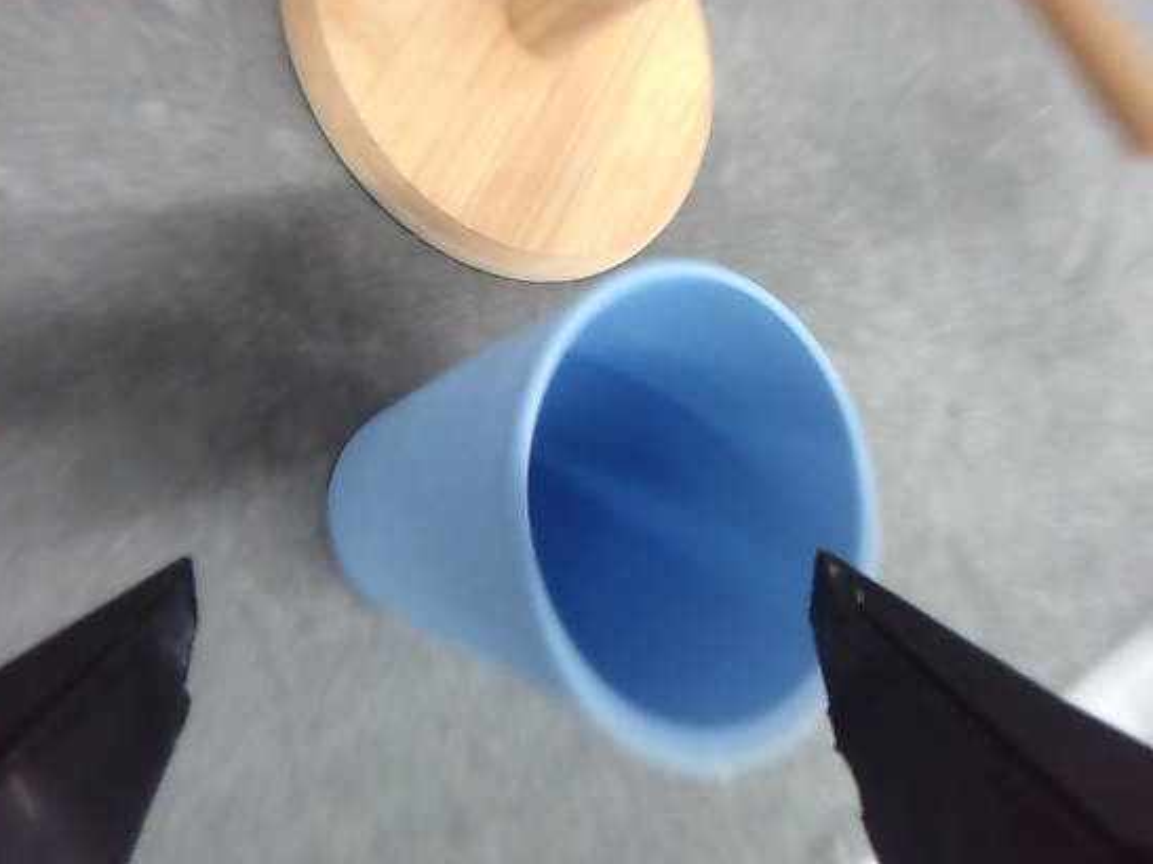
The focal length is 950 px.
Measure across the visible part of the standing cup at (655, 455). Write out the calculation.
Real span ~ 8.4 cm
Edge pixels: (526, 678), (755, 285)
Span in the image = sqrt((755 - 526)**2 + (678 - 285)**2) = 455 px
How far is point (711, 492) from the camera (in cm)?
21.5
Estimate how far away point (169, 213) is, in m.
0.23
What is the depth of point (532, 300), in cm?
28.9
